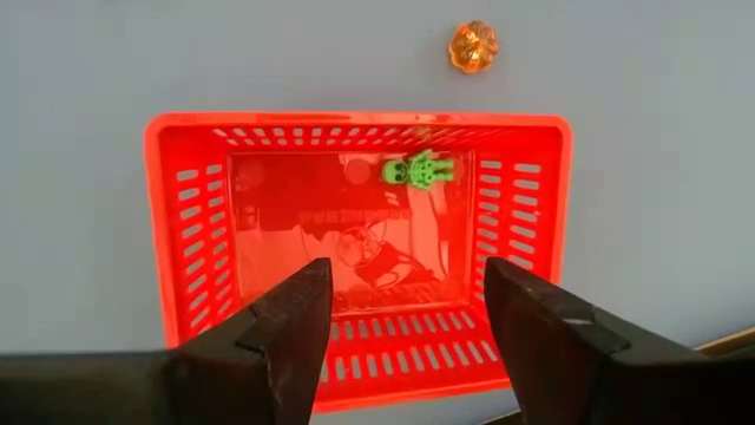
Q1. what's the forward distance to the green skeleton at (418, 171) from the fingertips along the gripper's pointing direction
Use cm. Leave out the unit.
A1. 8.4

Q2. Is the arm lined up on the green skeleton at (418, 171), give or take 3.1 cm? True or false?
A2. True.

